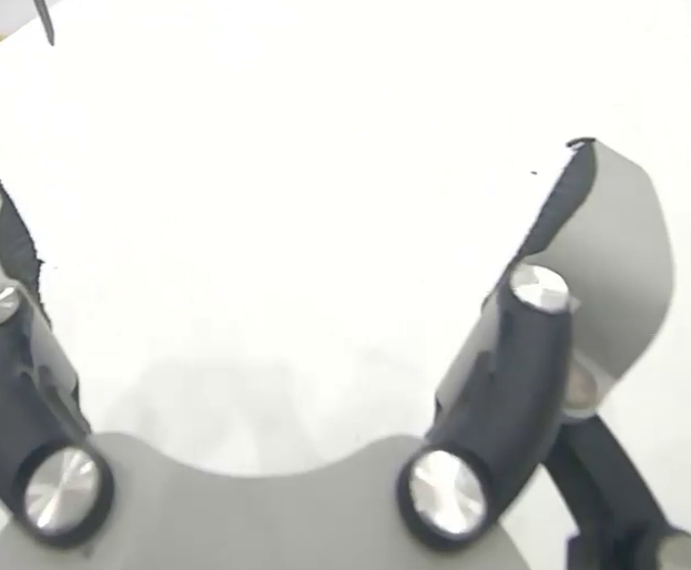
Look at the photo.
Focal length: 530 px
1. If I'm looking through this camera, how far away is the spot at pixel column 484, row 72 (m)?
0.315m.
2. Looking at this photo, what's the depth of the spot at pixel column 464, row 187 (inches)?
10.8in.
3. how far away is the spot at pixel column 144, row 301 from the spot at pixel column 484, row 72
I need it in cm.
25.0cm.
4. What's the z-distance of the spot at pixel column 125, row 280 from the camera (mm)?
277mm.
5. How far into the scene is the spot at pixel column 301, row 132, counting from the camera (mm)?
314mm.
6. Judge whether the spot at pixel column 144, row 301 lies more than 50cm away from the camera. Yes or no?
No.
